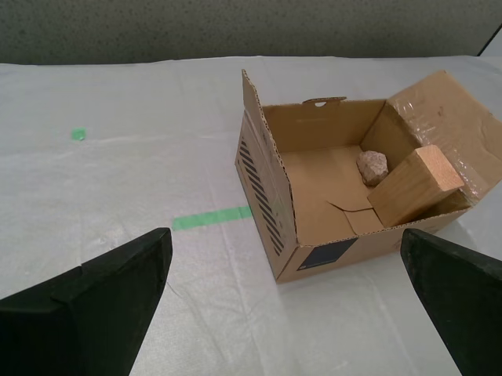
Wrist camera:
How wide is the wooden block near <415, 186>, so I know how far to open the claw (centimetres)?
Around 6.1cm

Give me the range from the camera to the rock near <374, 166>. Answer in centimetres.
Around 43.8cm

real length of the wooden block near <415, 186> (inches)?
Around 4.4in

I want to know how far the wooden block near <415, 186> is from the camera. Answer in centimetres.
Around 36.1cm

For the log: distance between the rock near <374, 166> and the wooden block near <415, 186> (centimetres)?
Around 8.5cm

